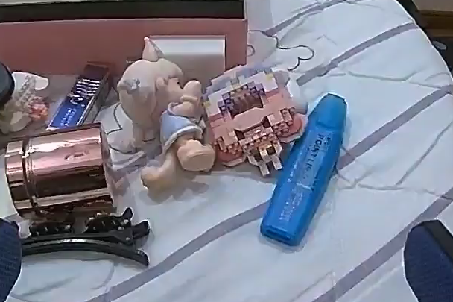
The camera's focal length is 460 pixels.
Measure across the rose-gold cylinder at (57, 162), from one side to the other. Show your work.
Actual size ≈ 4.0 cm
Opposite edges: (54, 131), (62, 208)
Apparent size = √((62 − 54)² + (208 − 131)²) = 77 px
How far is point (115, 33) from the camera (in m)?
0.299
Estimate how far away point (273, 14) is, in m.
0.371
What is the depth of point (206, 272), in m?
0.210
